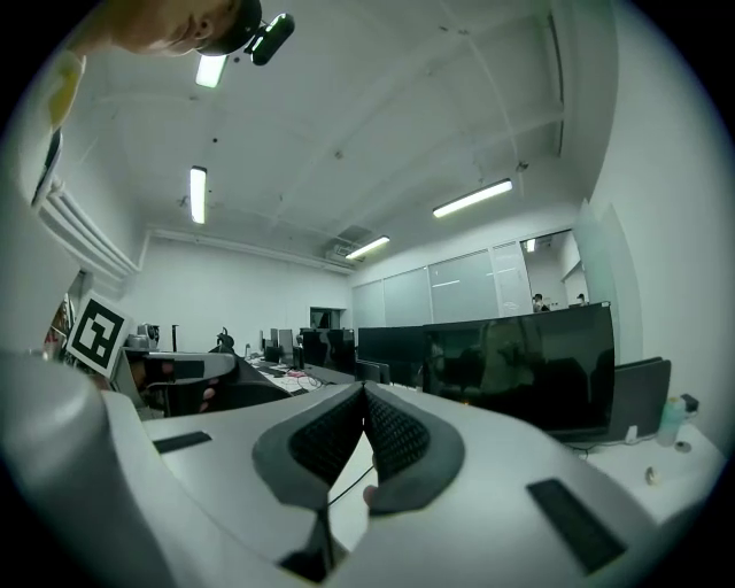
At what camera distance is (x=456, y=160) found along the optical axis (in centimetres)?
208.4

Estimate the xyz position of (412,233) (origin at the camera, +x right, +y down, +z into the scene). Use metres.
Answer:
(0.998, -1.355, 3.535)

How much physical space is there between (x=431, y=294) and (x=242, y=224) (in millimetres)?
4136

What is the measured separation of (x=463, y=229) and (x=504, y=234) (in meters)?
0.729

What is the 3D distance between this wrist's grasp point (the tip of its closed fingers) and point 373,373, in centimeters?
89.4

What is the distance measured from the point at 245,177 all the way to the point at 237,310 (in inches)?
95.21

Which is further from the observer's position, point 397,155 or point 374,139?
point 397,155

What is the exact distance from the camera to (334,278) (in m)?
4.721

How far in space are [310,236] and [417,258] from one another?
2.573 metres

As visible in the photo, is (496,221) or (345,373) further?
(496,221)

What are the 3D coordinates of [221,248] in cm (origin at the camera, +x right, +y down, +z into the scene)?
(-296.1, -97.8, 285.1)

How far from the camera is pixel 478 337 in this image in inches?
19.12

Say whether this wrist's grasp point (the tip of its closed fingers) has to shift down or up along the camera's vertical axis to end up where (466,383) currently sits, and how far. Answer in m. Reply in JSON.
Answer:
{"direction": "down", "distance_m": 0.224}

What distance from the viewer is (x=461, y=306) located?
2.725m

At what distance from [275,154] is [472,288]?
11.721 feet

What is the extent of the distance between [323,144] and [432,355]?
248.5 centimetres

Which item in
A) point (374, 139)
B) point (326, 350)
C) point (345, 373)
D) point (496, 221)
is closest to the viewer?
point (345, 373)

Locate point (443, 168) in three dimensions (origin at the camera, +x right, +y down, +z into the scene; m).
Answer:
(1.244, -2.067, 2.274)

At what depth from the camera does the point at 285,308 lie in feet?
12.106

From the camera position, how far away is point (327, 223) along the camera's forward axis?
12.211 ft

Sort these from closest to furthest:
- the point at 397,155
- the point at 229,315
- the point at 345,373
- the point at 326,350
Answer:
the point at 345,373 → the point at 326,350 → the point at 397,155 → the point at 229,315

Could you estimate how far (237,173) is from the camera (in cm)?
187.6

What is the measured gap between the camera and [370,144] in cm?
188.4

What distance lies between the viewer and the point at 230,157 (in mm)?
1576

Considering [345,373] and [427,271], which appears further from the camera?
[427,271]

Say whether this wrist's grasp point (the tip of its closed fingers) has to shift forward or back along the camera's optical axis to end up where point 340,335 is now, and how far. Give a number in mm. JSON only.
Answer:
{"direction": "forward", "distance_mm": 856}

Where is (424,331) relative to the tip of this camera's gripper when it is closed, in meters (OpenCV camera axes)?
(0.226, 0.079, 0.523)
